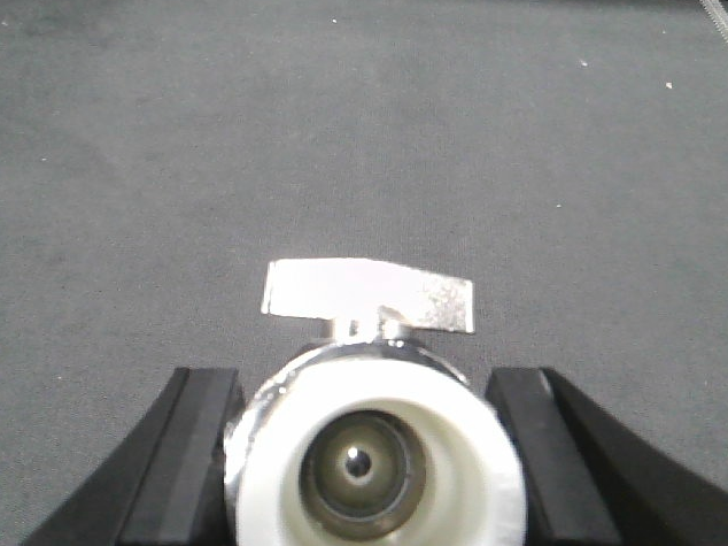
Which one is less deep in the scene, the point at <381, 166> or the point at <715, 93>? The point at <381, 166>.
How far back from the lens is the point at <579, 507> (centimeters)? 8.4 cm.
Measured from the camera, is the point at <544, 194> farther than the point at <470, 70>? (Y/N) N.
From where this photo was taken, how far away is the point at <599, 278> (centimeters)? 48.2 cm.
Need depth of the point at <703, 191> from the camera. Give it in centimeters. 55.3 cm.
